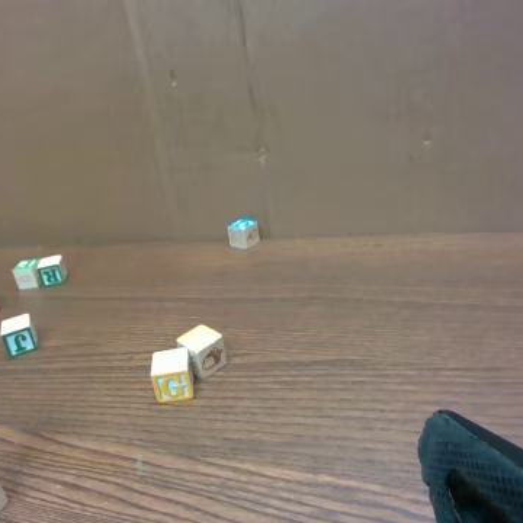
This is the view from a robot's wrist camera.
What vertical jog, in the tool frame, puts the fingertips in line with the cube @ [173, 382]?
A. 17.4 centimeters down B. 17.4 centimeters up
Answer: A.
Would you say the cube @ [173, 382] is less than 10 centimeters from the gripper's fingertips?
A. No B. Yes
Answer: A.
